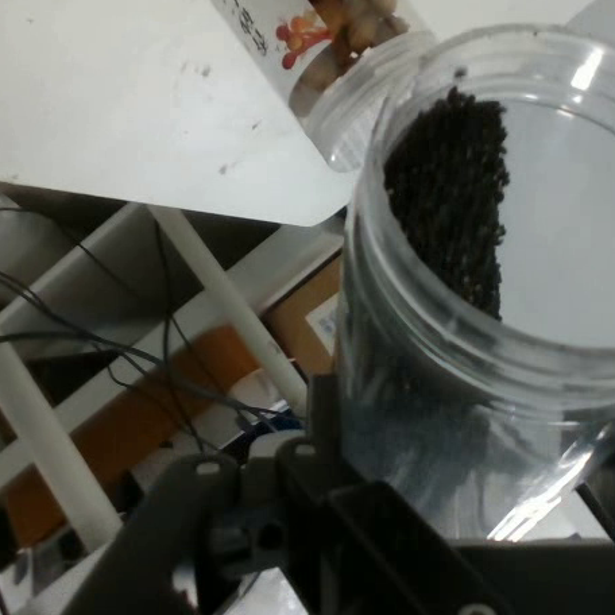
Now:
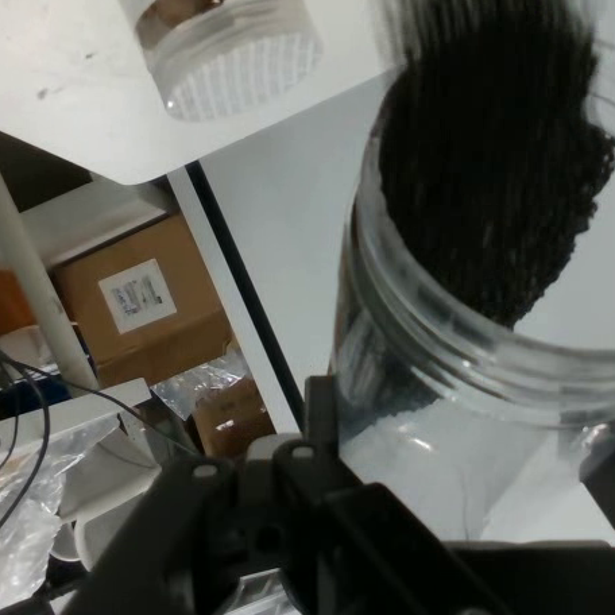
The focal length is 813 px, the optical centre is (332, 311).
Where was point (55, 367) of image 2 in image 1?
[284, 403]
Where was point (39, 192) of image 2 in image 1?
[236, 248]
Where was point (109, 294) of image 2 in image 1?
[317, 326]
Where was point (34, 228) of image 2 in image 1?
[240, 282]
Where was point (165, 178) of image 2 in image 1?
[343, 207]
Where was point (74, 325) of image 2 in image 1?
[293, 361]
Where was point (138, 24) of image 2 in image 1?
[289, 99]
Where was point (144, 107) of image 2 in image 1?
[311, 154]
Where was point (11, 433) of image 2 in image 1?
hidden
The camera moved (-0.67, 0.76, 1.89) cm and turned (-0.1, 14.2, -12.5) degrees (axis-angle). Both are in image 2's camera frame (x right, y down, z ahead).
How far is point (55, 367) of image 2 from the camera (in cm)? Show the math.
In image 1: (284, 403)
Lens distortion: small
With the camera's turn undone = (284, 403) rotated by (0.1, -14.2, 12.5) degrees = (56, 370)
Disparity in y = 370 − 367 = 3 px, too small to triangulate
Estimated depth ≈ 118.3 cm
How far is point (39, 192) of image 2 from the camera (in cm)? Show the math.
In image 1: (236, 248)
Lens distortion: small
With the camera's turn undone = (236, 248) rotated by (0.1, -14.2, 12.5) degrees = (40, 199)
Disparity in y = 199 − 192 = 7 px, too small to triangulate
Estimated depth ≈ 136.2 cm
